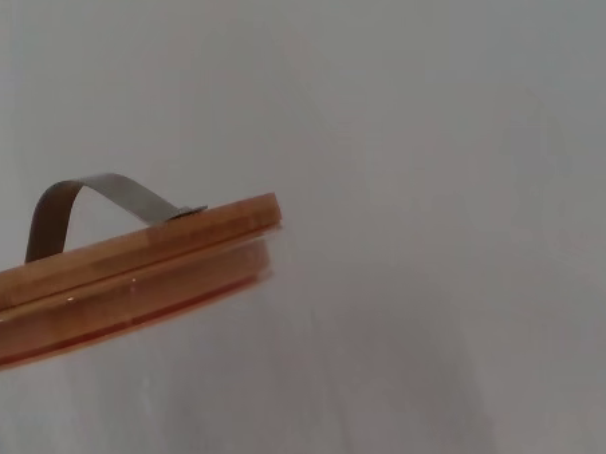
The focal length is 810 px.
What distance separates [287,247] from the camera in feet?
1.530

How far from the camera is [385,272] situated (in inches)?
17.55

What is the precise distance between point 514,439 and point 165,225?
0.241 meters

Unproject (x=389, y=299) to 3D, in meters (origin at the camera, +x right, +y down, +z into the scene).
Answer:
(0.048, 0.040, 0.447)

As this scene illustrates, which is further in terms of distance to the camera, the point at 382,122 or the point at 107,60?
the point at 107,60

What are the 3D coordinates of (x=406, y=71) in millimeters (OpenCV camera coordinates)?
(55, -83, 428)

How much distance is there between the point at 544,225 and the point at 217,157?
18.9 centimetres

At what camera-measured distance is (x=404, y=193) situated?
0.436m

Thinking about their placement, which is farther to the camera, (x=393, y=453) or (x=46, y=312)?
(x=393, y=453)

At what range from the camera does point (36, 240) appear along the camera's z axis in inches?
14.44

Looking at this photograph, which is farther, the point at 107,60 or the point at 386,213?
the point at 107,60

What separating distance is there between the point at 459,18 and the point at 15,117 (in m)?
0.284

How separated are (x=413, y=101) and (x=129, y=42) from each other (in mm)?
176

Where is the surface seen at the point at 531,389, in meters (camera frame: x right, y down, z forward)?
(0.120, 0.086, 0.424)

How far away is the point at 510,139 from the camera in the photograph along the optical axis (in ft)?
1.354

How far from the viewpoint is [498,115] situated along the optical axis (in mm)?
414

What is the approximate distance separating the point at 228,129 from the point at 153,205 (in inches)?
5.99

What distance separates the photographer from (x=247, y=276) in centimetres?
32.0

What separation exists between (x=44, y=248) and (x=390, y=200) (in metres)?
0.178

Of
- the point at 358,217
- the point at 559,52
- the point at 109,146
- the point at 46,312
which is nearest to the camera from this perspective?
the point at 46,312

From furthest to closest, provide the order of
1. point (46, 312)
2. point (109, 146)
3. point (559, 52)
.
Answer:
point (109, 146), point (559, 52), point (46, 312)

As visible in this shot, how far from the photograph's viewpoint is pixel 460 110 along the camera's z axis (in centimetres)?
42.0

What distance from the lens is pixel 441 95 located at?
0.423m
